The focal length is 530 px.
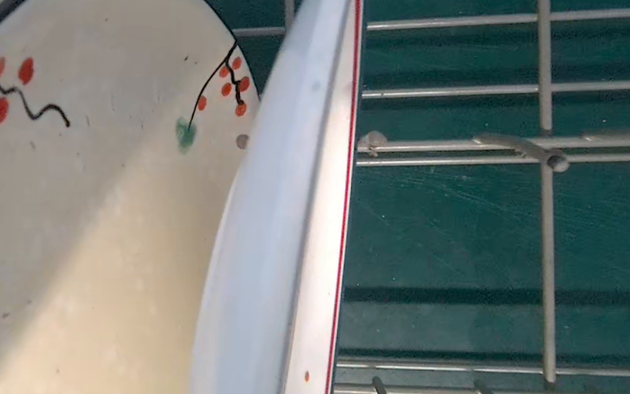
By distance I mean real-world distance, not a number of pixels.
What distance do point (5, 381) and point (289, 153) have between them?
0.289 ft

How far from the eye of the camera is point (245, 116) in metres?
0.215

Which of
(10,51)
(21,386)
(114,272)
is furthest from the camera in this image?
(114,272)

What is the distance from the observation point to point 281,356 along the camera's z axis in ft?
0.246

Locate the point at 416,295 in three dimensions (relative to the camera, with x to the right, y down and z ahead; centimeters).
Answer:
(4.5, 4.4, 28.3)

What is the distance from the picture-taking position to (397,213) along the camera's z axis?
10.96 inches

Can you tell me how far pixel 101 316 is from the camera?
0.144 meters

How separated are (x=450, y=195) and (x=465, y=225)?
0.051ft

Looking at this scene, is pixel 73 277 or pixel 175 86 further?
pixel 175 86

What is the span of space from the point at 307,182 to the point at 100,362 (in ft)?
0.322

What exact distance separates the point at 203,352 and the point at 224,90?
0.136 meters

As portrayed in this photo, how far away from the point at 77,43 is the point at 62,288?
5.9cm

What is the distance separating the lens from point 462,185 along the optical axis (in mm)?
279

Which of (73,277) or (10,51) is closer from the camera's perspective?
(10,51)

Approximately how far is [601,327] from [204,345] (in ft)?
0.858

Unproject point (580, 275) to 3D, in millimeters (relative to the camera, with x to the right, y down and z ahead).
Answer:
(118, 32, 288)

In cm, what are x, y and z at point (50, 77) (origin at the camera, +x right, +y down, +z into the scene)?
(-6.2, -2.5, 11.0)

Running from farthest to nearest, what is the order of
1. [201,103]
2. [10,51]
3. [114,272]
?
[201,103] → [114,272] → [10,51]

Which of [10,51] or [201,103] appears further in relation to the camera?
[201,103]

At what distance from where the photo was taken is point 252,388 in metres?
0.071

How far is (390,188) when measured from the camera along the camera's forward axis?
276 mm

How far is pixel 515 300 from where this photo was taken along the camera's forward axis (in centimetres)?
28.7

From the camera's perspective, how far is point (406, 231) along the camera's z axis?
28.0 centimetres
